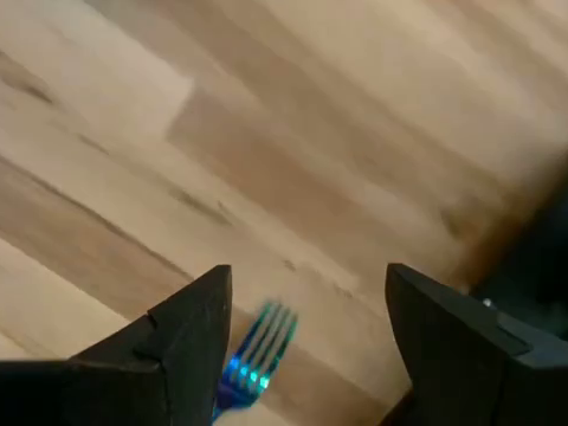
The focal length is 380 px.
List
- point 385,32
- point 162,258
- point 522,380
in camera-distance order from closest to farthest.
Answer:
point 522,380 < point 385,32 < point 162,258

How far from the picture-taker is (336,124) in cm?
20.4

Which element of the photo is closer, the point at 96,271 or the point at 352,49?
the point at 352,49

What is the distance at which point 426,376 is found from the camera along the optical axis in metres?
0.084

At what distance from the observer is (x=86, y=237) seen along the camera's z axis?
0.716 ft

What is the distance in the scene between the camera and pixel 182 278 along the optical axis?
22.2 cm

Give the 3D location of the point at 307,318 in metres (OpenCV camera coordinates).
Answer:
(0.014, 0.062, 0.226)

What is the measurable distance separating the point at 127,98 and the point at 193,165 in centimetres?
4.9

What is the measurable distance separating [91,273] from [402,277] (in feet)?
0.629

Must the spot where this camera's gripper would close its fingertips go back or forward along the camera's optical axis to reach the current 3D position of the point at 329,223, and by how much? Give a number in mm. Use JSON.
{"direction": "forward", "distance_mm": 105}

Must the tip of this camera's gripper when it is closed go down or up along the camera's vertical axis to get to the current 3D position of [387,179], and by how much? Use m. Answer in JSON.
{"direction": "up", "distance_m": 0.037}

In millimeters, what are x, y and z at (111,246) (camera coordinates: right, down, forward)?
(-99, 19, 219)

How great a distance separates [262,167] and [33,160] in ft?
0.420

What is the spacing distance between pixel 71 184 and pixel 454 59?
217 millimetres

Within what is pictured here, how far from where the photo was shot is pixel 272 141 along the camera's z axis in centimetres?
20.7

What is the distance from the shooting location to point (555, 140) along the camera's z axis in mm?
204

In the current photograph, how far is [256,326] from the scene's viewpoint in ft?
0.746

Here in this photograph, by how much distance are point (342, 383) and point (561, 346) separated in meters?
0.189

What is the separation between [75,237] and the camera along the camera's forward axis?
8.59 inches

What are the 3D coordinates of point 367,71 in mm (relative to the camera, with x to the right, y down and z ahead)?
(43, -73, 199)

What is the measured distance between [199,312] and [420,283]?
2.04 inches

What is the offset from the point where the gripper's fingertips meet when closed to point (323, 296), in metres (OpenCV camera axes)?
(0.014, 0.030, 0.114)

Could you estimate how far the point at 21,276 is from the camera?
22.3cm

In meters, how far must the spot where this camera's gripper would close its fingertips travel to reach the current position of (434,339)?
0.038

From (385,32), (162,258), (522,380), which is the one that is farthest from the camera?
(162,258)

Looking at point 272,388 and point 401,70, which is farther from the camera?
point 272,388

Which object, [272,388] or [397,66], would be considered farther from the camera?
[272,388]
